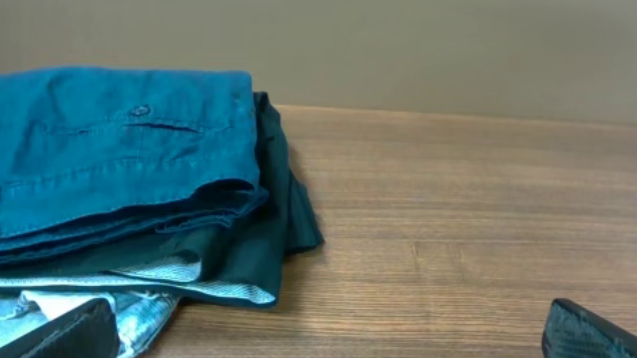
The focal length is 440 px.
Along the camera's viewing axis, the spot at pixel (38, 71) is 0.392 m out.
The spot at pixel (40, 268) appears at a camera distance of 0.263 m.
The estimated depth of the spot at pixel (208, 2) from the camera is 0.553 m.
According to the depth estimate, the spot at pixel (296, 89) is 0.614 m from the camera.
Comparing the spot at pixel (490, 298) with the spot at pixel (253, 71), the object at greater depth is the spot at pixel (253, 71).
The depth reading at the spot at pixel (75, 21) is 0.578 m.
